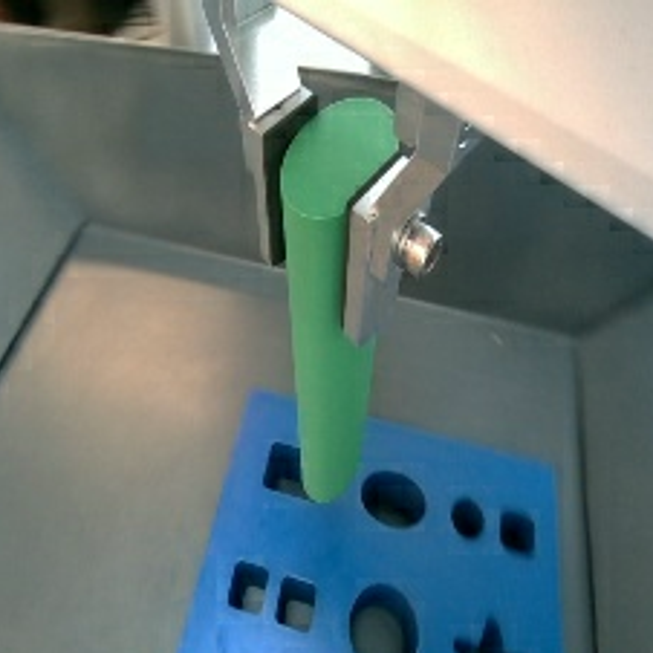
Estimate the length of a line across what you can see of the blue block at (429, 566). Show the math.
Physical span ≈ 23.3 cm
Opposite edges: (203, 566), (556, 566)
Span in the image = 556 - 203 = 353 px
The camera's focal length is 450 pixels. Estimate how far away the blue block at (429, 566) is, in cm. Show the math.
Depth = focal length × physical span / span in the image = 450 × 23.3 / 353 = 29.7 cm
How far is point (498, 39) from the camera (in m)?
0.066
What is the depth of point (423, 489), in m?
0.319
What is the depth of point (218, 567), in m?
0.301
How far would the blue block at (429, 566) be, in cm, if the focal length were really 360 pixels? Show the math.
Depth = focal length × physical span / span in the image = 360 × 23.3 / 353 = 23.8 cm
